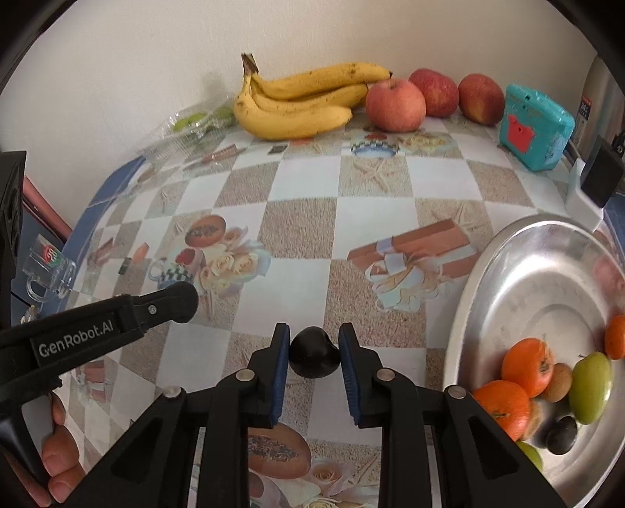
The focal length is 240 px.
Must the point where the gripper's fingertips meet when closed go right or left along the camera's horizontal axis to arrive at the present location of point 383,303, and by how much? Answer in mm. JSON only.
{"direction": "right", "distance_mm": 46}

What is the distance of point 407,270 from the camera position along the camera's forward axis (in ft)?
0.509

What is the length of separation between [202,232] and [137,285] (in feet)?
0.326

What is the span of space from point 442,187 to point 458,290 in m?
0.099

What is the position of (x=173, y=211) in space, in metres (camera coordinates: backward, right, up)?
(-0.258, -0.172, 0.072)

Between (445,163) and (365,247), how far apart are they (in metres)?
0.133

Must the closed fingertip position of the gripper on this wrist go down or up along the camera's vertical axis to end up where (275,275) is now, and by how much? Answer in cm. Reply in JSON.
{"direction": "up", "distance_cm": 3.2}

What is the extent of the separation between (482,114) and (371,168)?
0.670 ft

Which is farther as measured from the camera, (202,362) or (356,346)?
(202,362)

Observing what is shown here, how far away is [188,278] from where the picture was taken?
0.651ft

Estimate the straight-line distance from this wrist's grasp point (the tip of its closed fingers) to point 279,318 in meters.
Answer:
0.039

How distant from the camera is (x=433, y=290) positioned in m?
0.144

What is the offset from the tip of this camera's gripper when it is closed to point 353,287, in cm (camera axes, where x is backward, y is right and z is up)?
(-3.0, 2.7, 2.4)

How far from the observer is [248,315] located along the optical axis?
0.168 m

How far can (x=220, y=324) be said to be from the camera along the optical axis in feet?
0.555

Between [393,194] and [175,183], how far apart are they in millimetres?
292

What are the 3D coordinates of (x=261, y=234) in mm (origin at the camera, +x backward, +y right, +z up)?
(-202, -43, 30)

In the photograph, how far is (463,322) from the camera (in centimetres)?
10.1

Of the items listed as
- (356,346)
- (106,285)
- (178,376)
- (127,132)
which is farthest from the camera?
(127,132)

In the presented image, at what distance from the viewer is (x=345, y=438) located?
0.113 metres

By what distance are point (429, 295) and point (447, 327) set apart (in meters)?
0.025

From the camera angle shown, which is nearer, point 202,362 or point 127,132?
point 202,362

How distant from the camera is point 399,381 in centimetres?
7.3

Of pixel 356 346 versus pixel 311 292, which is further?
pixel 311 292

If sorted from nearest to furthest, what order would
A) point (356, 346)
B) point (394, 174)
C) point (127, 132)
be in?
1. point (356, 346)
2. point (394, 174)
3. point (127, 132)

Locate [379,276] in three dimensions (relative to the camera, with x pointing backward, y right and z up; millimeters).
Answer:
(-158, 47, -5)

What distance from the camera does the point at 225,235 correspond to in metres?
0.213
